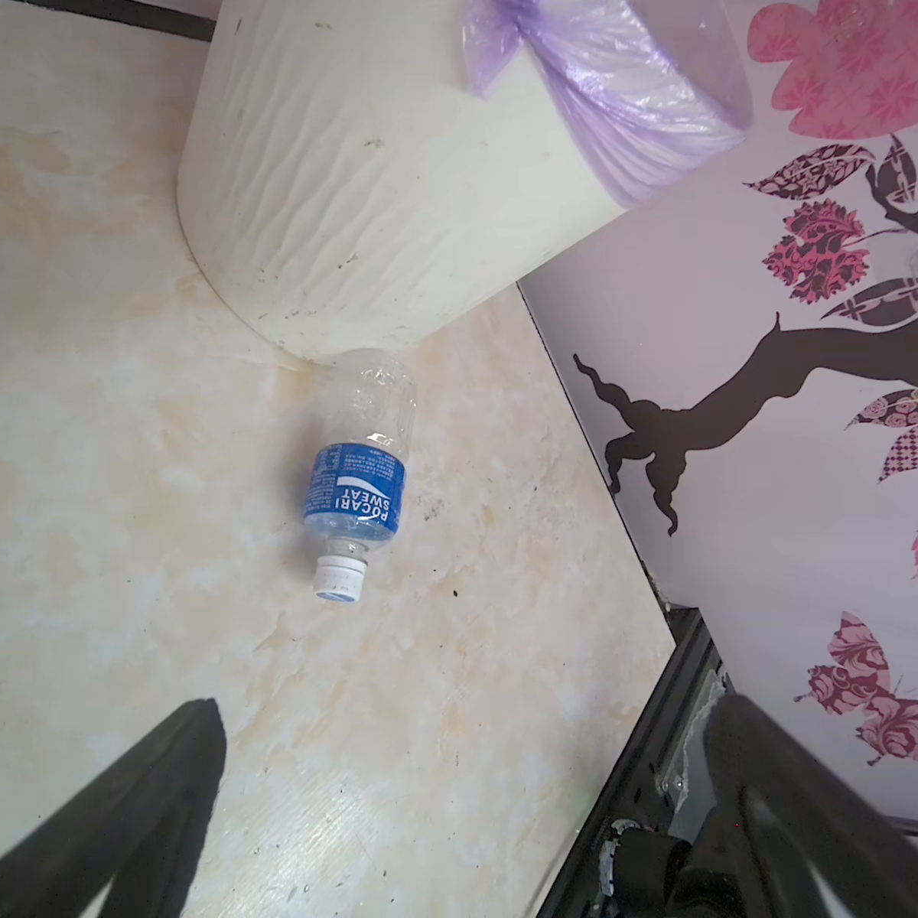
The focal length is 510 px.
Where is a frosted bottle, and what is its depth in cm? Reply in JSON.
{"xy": [369, 393], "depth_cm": 36.2}
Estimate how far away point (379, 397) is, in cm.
36.4
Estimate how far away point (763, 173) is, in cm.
49.7
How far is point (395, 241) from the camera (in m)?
0.273
